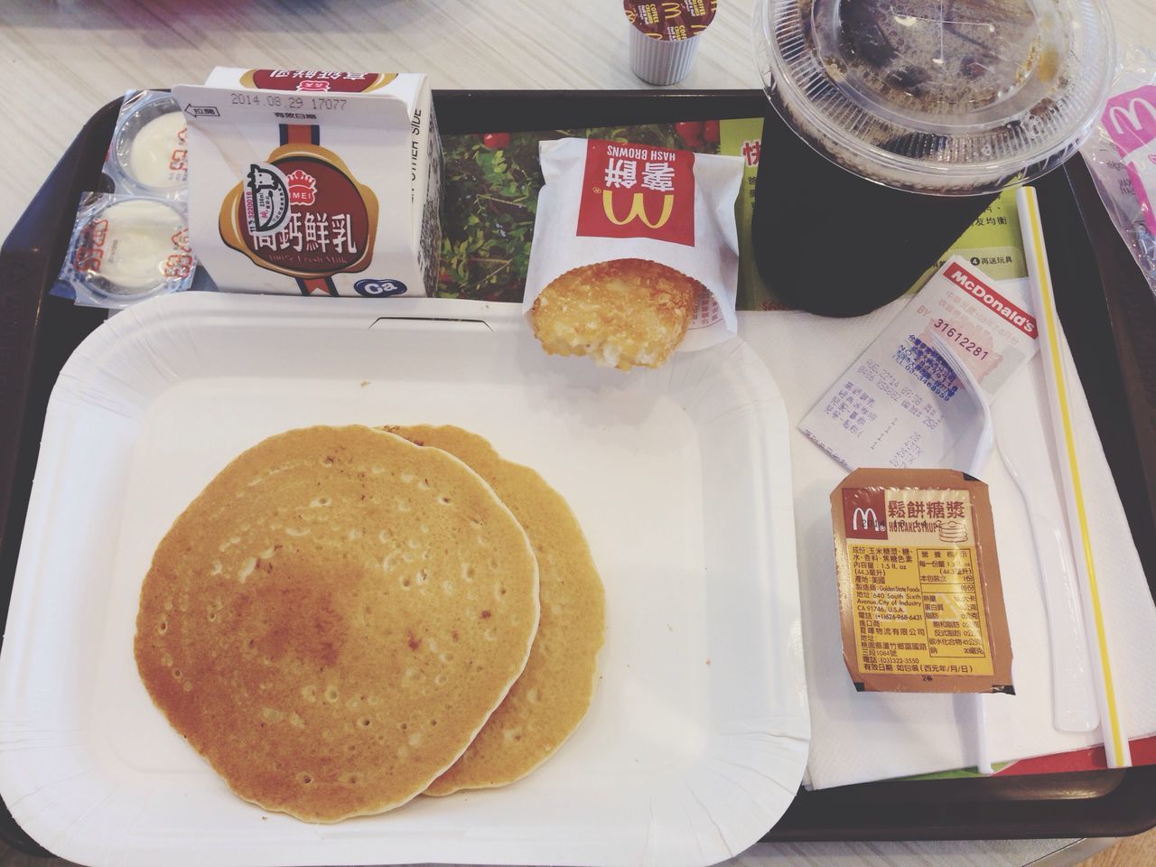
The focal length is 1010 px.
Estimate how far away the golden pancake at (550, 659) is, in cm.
32.9
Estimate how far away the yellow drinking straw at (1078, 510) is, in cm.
34.0
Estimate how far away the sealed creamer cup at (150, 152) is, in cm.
37.4
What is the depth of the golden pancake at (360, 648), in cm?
31.8
